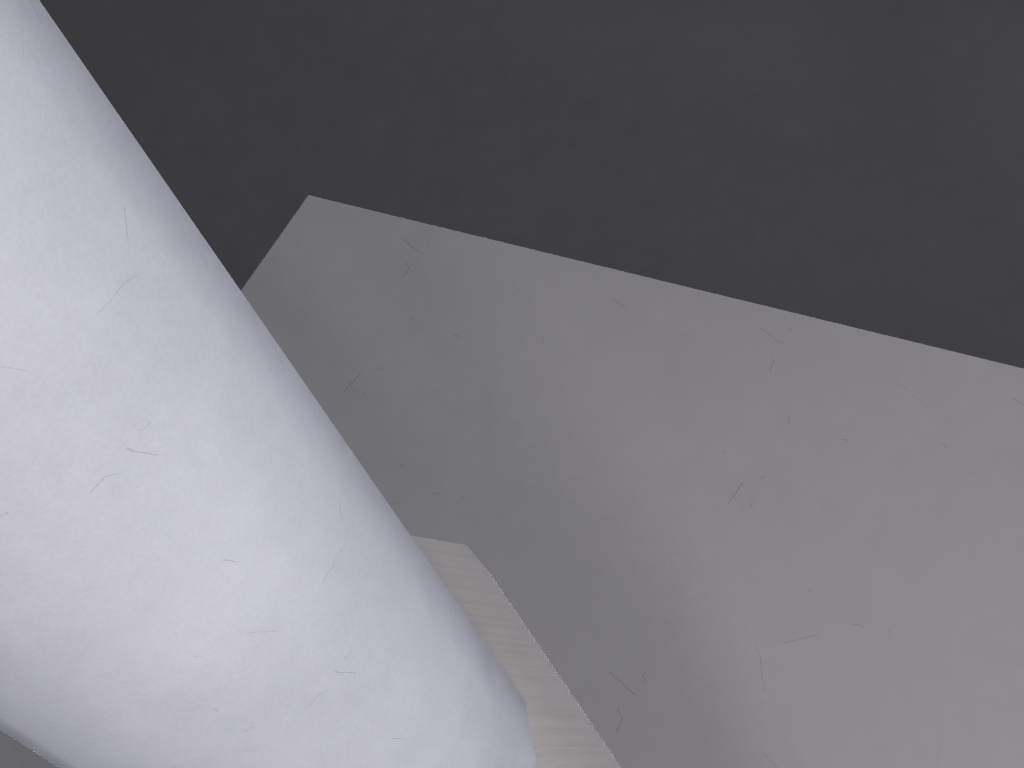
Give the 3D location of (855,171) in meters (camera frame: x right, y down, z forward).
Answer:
(0.373, -0.231, 1.614)

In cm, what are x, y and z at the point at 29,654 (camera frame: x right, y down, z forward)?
(-7.2, 4.0, 22.1)

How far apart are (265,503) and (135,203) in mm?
57

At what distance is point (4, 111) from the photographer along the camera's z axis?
0.571ft

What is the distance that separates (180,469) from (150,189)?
0.133 feet

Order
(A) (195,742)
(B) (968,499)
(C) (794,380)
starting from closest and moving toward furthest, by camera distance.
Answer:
(A) (195,742), (B) (968,499), (C) (794,380)

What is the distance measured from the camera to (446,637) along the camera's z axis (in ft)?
1.034

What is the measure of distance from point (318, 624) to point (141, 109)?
1.666 metres

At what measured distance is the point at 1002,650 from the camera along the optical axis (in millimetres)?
582

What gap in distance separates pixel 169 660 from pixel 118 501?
0.128 ft

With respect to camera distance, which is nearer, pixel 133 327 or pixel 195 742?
pixel 133 327

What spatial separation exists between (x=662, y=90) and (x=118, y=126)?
157.4cm

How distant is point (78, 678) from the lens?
229 mm

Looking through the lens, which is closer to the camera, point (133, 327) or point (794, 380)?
point (133, 327)

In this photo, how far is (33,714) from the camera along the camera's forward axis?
24.1 centimetres

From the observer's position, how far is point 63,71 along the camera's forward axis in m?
0.191

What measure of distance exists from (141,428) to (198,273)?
2.8 cm

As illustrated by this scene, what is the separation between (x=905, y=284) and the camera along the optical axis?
1.506m

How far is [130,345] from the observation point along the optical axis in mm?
201

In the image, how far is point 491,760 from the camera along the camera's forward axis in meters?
0.344

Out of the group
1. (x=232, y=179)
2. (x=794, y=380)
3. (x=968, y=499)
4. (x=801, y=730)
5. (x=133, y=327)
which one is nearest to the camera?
(x=133, y=327)

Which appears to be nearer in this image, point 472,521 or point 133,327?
point 133,327

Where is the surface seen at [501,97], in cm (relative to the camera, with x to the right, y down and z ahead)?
(-1.2, -33.9, 176.0)
